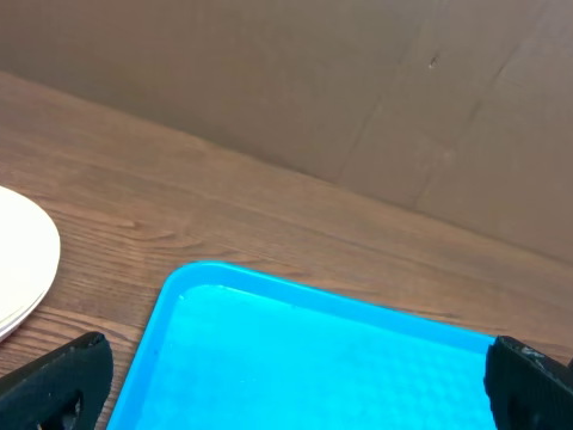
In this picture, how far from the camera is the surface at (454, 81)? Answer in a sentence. The depth is 547 millimeters.
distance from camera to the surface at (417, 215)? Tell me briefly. Roughly 653 millimeters.
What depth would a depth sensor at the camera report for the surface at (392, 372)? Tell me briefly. 333 millimeters or so.
